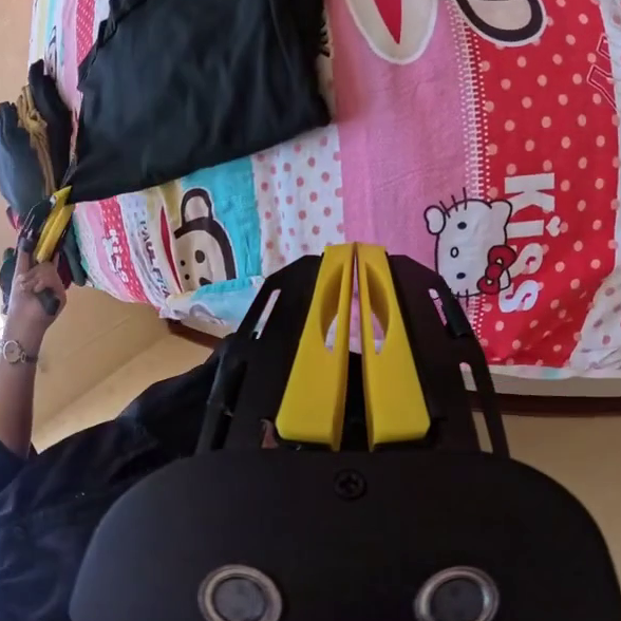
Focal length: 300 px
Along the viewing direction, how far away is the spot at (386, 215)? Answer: 21.0 centimeters
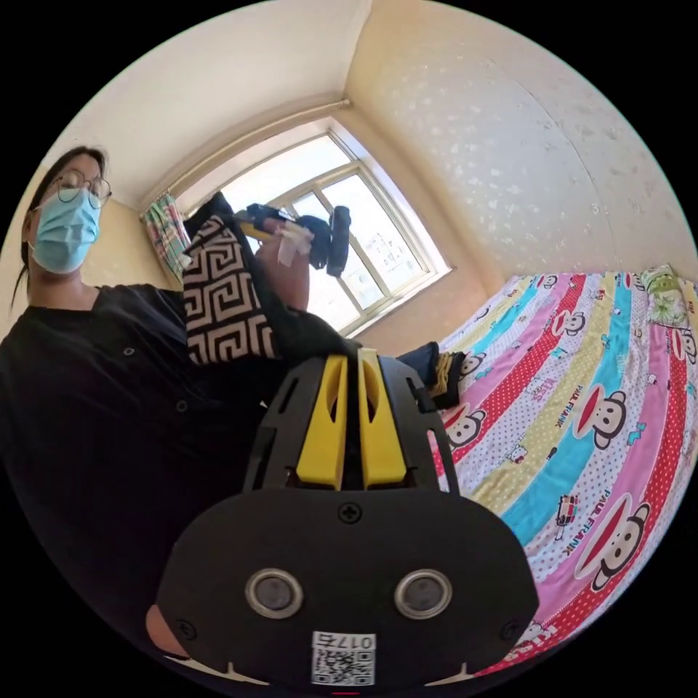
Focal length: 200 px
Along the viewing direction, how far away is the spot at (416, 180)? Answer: 133.5 centimeters
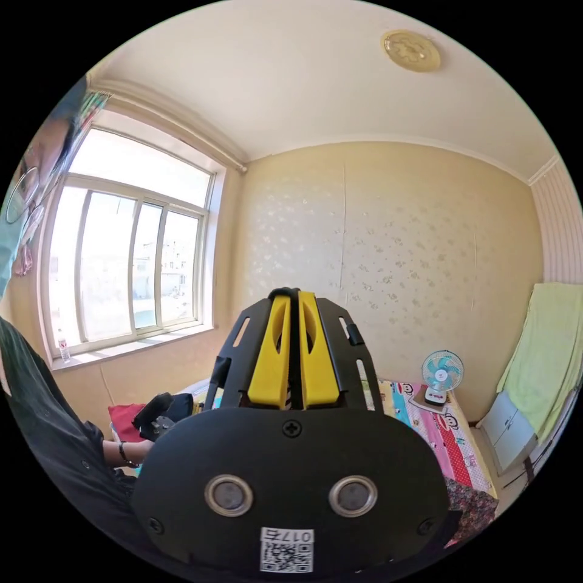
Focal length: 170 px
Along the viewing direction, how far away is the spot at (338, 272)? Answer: 145.4 centimeters
